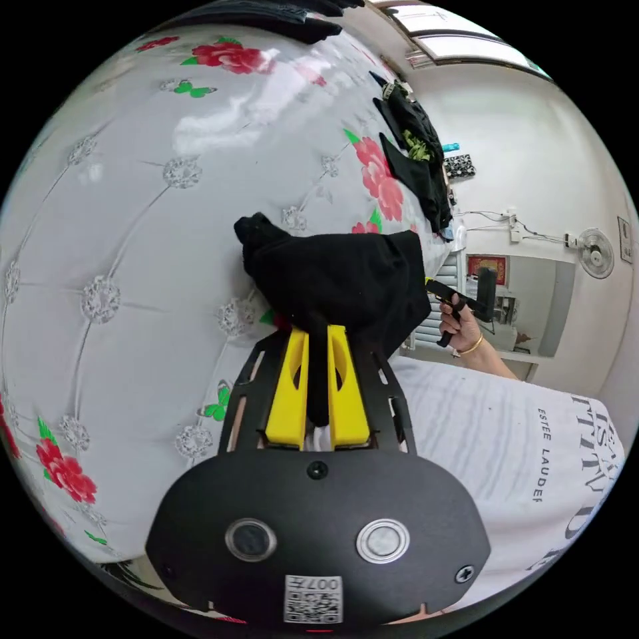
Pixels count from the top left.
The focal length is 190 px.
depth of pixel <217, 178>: 8.4 cm
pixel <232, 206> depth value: 9.5 cm
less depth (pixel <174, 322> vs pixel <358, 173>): pixel <174, 322>
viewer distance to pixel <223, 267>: 9.8 cm
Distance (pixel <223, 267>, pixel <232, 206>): 4.0 cm
